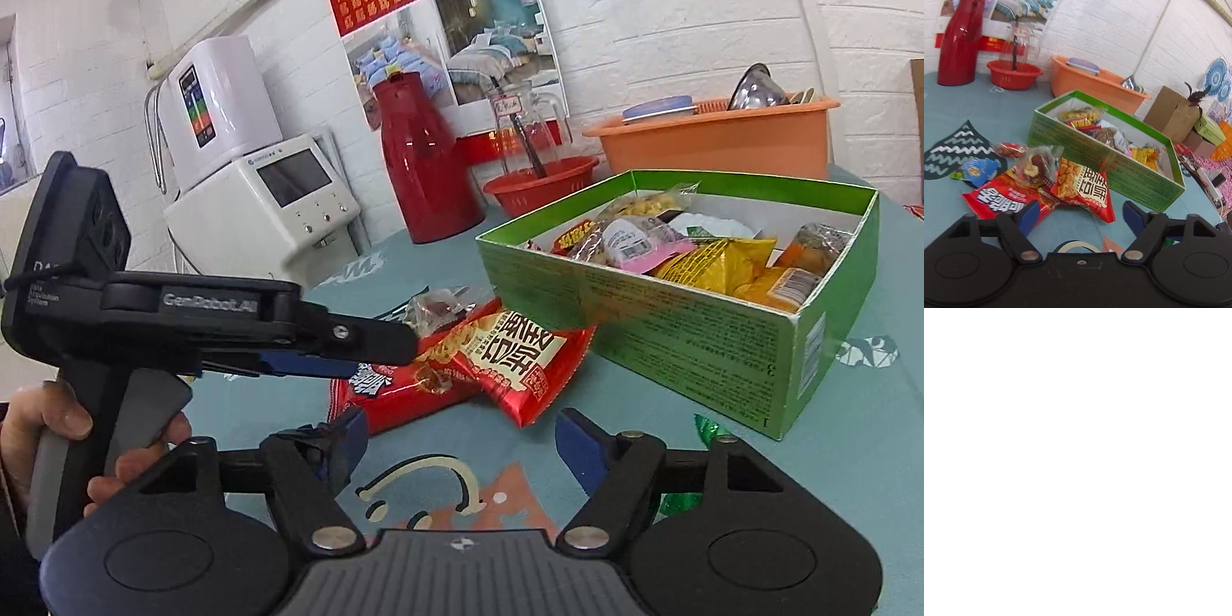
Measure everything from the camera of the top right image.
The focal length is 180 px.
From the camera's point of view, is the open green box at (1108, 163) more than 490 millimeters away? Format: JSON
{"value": false}

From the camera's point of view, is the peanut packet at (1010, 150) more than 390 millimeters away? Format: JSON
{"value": false}

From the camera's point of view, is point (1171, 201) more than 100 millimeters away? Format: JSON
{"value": true}

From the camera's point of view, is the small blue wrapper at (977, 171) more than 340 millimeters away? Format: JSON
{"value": false}

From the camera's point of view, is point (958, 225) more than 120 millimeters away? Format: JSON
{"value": false}

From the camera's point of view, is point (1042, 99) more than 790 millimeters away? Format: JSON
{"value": false}

